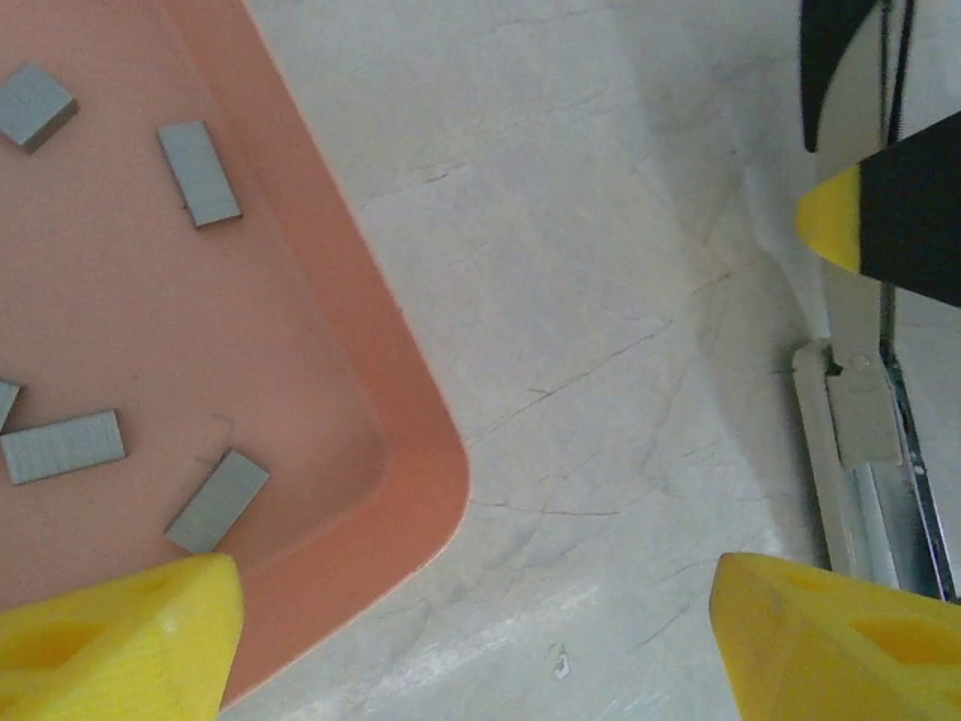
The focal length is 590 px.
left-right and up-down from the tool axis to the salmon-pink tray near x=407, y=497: left: 0.018 m, down: 0.033 m
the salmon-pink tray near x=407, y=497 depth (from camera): 0.163 m
